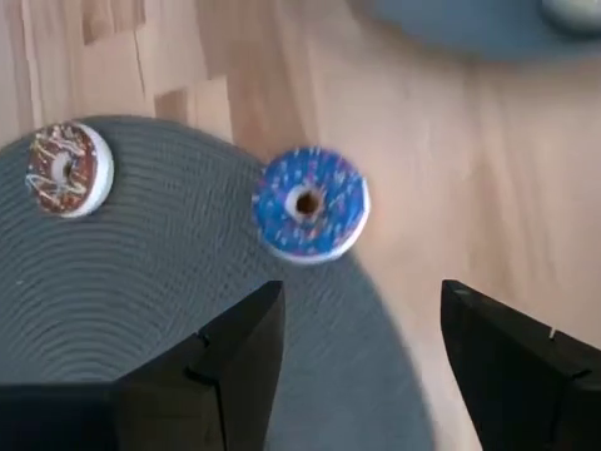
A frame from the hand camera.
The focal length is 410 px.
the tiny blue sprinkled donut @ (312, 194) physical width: 4.8 centimetres.
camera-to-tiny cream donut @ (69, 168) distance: 20.7 centimetres.
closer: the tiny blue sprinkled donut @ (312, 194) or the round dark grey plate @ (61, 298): The tiny blue sprinkled donut.
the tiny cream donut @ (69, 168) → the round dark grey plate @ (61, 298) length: 7.6 centimetres.
